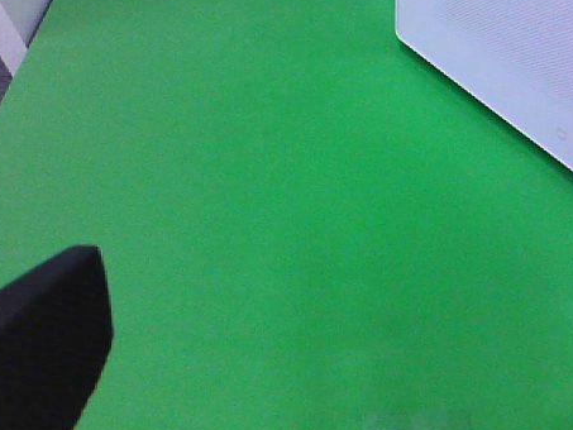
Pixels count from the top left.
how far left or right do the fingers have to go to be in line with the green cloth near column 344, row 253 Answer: The off-center distance of the green cloth from the gripper centerline is 0.9 cm left.
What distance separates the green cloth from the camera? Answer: The green cloth lies at roughly 41.7 cm from the camera.
